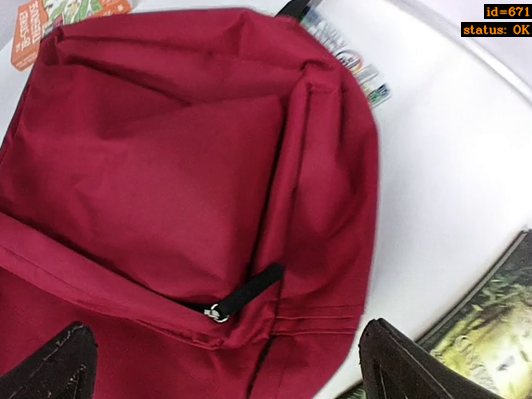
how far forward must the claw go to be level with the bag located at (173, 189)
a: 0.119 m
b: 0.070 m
a
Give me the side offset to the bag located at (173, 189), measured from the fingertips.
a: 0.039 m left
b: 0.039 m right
a
